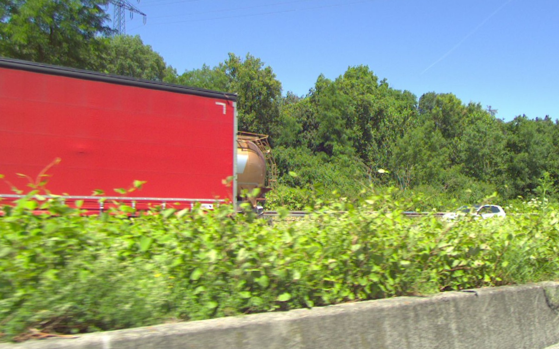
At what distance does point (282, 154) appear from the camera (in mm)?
12754

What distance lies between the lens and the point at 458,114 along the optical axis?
262 ft

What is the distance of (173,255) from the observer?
111 inches

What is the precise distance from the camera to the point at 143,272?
8.24 ft

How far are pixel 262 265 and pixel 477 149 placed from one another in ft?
176

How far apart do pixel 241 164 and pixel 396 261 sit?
9101mm

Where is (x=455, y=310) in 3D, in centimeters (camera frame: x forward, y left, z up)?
(331, -130, -96)

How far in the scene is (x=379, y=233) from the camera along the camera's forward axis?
11.6 ft

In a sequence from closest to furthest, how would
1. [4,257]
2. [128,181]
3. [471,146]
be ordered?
[4,257] < [128,181] < [471,146]

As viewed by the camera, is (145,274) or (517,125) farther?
(517,125)

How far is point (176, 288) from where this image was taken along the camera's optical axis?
2.70m

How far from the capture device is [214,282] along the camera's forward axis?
265 centimetres

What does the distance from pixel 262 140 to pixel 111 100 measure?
3.96 metres

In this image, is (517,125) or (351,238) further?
(517,125)

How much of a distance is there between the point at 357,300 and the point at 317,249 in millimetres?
432

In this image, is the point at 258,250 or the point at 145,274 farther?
the point at 258,250

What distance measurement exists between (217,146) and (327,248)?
8.64m

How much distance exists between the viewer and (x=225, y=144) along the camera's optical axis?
11.9 meters

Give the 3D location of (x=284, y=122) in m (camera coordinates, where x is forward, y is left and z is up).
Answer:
(12.83, -0.13, 1.39)

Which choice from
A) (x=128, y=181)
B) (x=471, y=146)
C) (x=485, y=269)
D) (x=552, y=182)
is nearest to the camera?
(x=128, y=181)

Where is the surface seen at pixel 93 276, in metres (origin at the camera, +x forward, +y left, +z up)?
(2.39, 0.98, -0.52)

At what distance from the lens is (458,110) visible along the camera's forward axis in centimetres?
8016

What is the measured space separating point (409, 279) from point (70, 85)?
9.09 metres
